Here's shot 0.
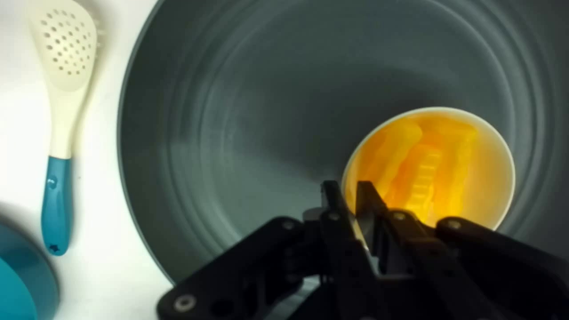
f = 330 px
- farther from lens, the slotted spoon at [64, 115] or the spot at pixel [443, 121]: The slotted spoon at [64, 115]
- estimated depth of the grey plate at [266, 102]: 7.4 inches
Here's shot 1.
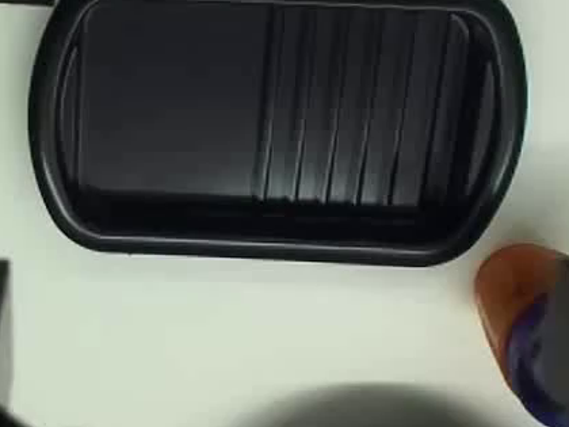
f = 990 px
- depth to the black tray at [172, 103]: 21.4 inches
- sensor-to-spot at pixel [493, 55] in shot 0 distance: 6.6 inches
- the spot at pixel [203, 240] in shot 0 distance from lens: 8.1 inches
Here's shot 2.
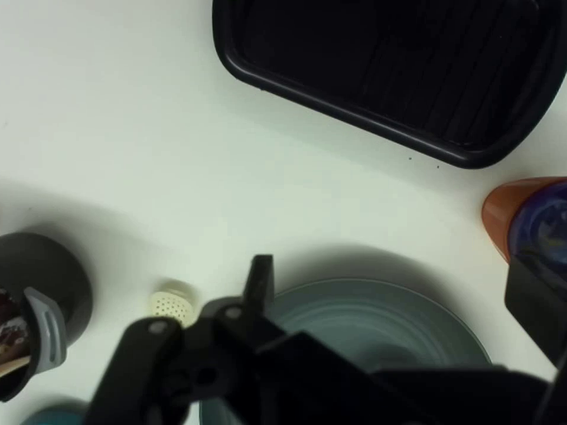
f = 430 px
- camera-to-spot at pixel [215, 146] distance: 14.1 inches
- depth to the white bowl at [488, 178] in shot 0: 6.6 inches
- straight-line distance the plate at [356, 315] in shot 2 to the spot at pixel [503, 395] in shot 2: 11.3 inches
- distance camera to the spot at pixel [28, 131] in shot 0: 8.0 inches
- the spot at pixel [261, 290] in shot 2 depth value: 5.1 inches
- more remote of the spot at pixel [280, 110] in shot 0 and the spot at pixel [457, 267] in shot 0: The spot at pixel [280, 110] in shot 0
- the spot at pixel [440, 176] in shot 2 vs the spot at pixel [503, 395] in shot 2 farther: The spot at pixel [440, 176] in shot 2
